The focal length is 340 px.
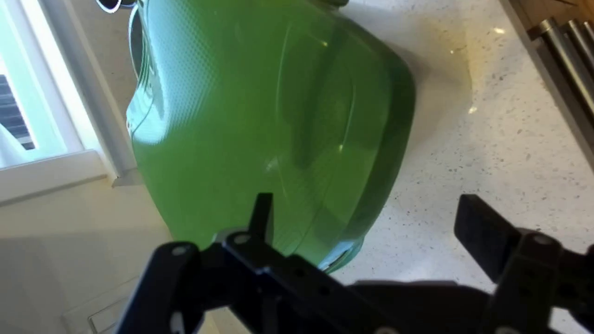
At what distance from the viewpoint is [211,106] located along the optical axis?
0.231 meters

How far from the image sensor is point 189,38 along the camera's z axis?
22.4cm

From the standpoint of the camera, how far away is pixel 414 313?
0.085 meters

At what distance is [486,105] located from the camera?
12.64 inches

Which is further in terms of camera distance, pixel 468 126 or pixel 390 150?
pixel 468 126

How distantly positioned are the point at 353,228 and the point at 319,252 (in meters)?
0.029

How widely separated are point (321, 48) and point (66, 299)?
0.620m

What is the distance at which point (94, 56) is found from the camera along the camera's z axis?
0.698m

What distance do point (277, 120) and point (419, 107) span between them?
0.738 feet

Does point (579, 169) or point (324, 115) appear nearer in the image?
point (324, 115)

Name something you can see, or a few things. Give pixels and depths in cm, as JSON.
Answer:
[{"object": "green lid", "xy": [232, 139], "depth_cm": 22.9}]

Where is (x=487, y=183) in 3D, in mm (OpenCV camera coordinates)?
(189, 16, 343)

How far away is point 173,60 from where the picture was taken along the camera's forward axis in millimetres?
239

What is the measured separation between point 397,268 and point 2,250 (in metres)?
0.608

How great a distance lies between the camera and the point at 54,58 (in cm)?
67.8

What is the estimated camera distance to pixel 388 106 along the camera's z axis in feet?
0.556

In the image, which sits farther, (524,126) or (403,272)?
(403,272)

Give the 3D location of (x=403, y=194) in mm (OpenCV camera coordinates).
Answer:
(129, 33, 422)
